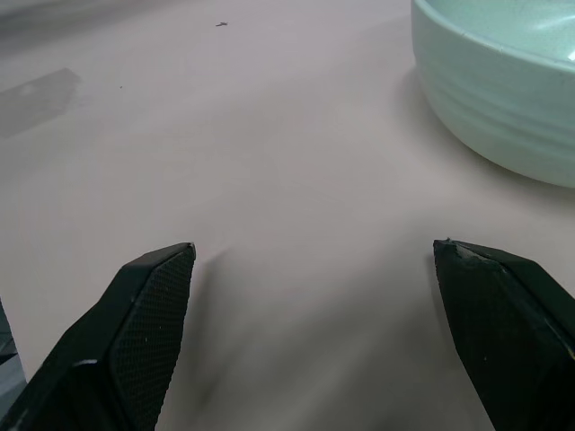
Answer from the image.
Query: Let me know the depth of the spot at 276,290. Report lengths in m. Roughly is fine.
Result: 0.11 m
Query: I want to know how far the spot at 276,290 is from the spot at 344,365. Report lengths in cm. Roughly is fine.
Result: 3 cm
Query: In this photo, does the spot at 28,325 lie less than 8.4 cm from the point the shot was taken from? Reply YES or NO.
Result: NO
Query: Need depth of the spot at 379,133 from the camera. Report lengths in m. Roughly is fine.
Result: 0.16 m
